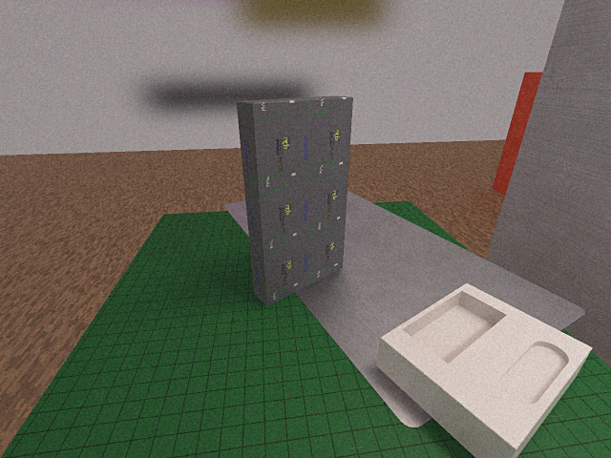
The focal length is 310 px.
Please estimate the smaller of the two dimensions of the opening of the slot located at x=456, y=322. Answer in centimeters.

5

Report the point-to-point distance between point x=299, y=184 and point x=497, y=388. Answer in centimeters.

27

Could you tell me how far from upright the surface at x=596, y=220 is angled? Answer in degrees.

0

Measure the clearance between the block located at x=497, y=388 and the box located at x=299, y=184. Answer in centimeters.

15

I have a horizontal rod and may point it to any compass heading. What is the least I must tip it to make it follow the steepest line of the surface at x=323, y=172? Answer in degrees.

90

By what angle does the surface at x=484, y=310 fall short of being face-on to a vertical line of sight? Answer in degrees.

90

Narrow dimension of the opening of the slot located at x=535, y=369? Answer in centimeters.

3

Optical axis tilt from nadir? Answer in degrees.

63

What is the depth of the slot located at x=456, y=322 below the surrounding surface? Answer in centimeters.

2

